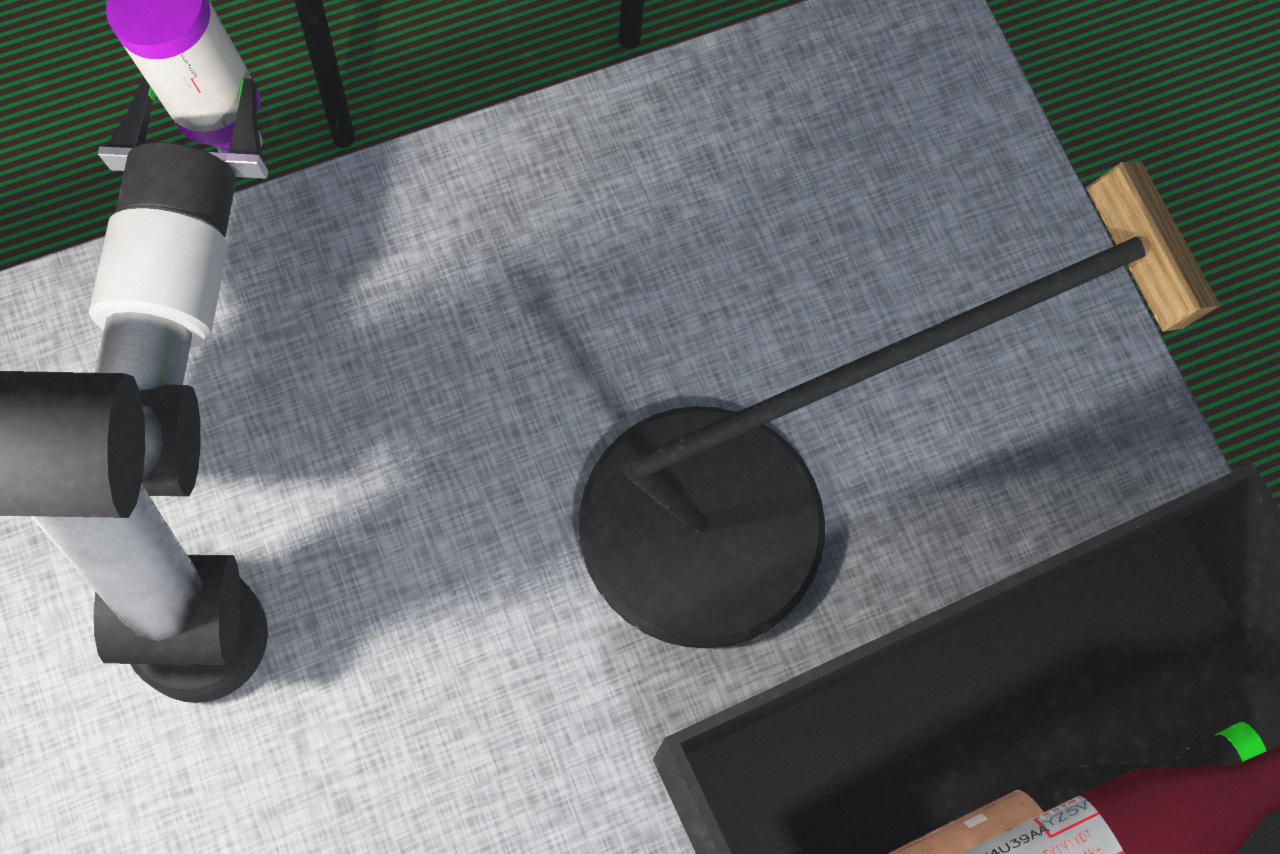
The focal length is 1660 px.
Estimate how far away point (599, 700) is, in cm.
107.5
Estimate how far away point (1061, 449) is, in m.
1.143
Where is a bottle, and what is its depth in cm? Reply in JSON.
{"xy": [185, 63], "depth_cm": 97.6}
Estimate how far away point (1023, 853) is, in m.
0.908
